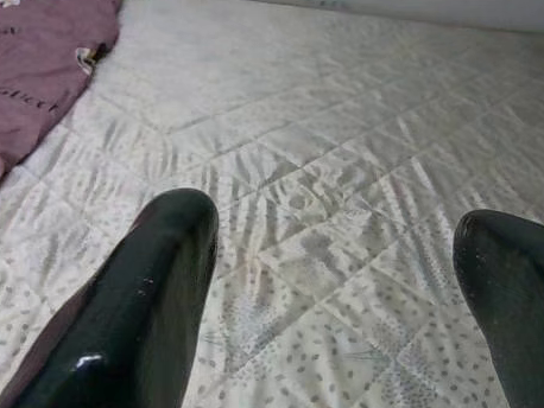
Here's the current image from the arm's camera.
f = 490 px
How far away from the viewer does the spot at pixel 166,17 sit?
A. 63 inches
B. 45 inches
B
Which is the far one, the spot at pixel 383,26 or the spot at pixel 360,280?
A. the spot at pixel 360,280
B. the spot at pixel 383,26
B
Range to the spot at pixel 213,58?
A. 23 inches
B. 39 inches
C. 64 inches
D. 14 inches
B
